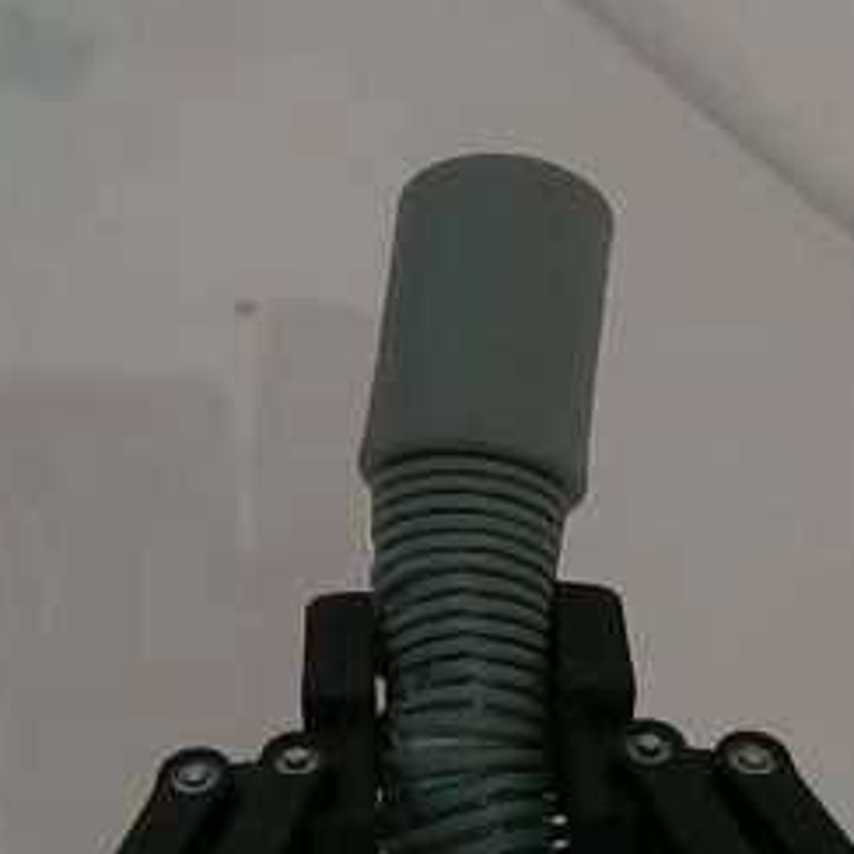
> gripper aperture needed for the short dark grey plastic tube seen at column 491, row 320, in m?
0.026 m
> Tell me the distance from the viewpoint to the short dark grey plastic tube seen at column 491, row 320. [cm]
16.5 cm
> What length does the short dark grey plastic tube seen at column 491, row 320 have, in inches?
1.5 in
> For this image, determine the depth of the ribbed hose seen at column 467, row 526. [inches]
6.3 in
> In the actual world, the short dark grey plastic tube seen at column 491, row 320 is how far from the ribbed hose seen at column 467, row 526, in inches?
1.0 in
